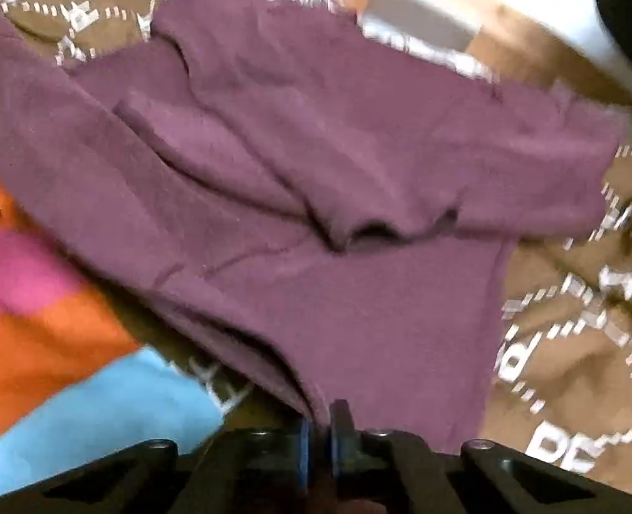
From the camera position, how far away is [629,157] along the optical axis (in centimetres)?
35.3

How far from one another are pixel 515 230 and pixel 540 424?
6.12 inches

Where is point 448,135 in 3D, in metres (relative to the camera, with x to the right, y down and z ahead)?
(0.110, -0.103, 0.374)

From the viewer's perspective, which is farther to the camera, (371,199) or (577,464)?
(371,199)

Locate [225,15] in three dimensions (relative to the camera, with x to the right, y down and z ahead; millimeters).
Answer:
(-87, -236, 410)

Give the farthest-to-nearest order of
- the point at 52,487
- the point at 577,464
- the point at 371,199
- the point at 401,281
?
the point at 371,199
the point at 401,281
the point at 577,464
the point at 52,487

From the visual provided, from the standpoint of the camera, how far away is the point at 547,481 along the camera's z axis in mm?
70

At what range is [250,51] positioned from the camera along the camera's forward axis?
1.267 feet

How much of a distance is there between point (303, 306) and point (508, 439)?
0.11m

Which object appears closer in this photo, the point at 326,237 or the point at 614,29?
the point at 326,237

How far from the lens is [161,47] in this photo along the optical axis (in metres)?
0.36

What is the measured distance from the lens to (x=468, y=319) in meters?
0.23

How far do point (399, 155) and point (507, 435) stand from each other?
22.3 cm

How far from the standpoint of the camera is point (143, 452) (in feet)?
0.27

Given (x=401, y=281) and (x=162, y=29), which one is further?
(x=162, y=29)

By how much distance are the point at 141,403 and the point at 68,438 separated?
0.110ft

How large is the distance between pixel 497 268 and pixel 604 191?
6.09 inches

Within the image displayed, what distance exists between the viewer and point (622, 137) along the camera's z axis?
372 millimetres

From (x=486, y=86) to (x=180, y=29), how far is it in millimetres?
311

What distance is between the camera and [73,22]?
356 millimetres

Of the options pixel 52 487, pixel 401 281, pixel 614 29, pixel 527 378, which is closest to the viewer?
pixel 52 487

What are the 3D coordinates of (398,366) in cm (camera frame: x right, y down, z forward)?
(3.6, 4.7, 19.9)

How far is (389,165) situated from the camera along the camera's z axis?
1.077 ft
